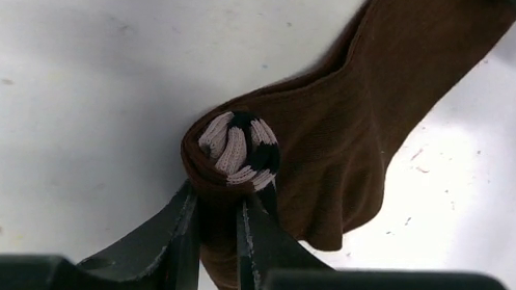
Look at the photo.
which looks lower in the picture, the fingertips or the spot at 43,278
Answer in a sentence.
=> The spot at 43,278 is lower in the picture.
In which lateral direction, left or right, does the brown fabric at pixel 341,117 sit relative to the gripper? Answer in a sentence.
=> In the photo, the brown fabric at pixel 341,117 is found to the right of the gripper.
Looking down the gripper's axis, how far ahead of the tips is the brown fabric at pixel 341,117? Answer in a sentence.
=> Along where the gripper points, the separation between its tips and the brown fabric at pixel 341,117 is 0.033 m.
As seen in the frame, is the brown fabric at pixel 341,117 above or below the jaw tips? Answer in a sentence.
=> The brown fabric at pixel 341,117 appears above the jaw tips in the frame.
